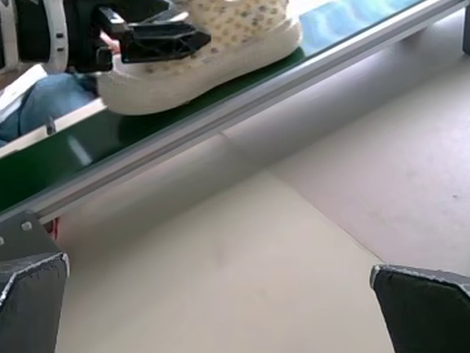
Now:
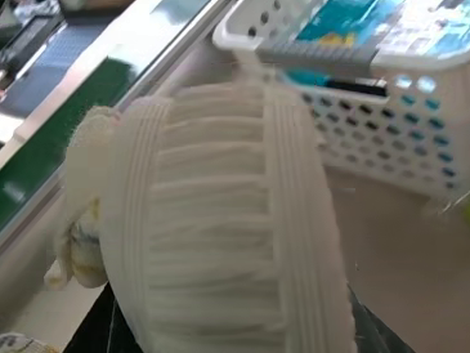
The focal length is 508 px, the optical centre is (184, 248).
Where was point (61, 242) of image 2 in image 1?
moved
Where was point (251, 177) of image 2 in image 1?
moved
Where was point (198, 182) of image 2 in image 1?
moved
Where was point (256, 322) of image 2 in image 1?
moved
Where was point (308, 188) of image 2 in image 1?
moved
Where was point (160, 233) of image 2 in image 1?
moved
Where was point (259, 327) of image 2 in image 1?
moved
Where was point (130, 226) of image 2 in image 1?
moved
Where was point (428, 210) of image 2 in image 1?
out of view
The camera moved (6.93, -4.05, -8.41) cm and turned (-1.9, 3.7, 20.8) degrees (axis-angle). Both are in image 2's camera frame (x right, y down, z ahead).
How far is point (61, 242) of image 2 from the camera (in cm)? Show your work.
Match in image 1: it moved, so can't triangulate
Depth ≈ 8.5 cm
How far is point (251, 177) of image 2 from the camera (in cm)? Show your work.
Match in image 1: it moved, so can't triangulate
Depth ≈ 6.1 cm
